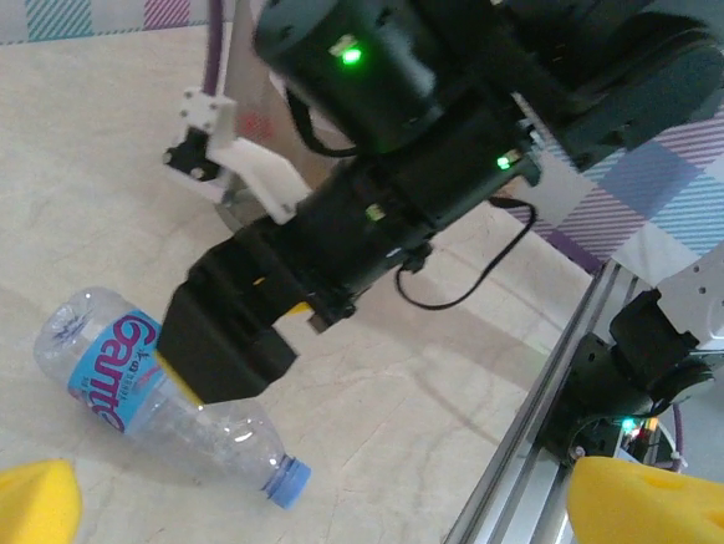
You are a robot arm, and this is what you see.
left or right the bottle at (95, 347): left
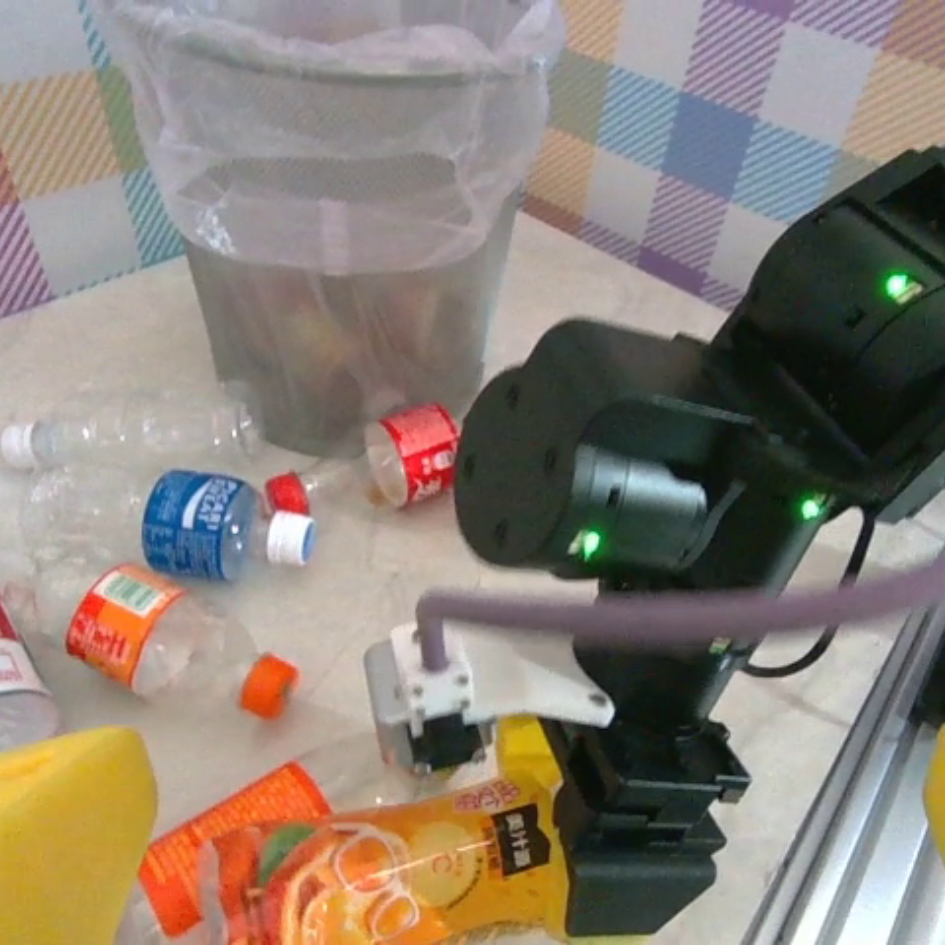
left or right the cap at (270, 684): left
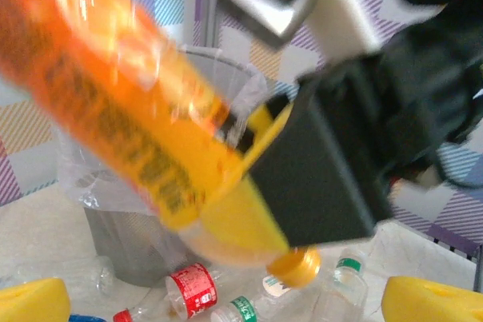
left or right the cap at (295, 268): right
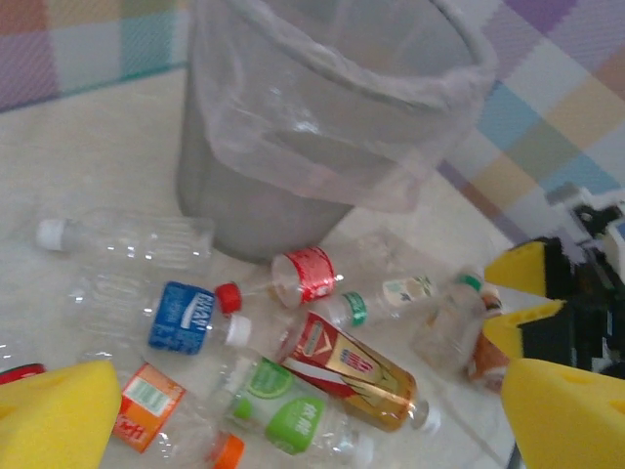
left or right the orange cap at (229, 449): left
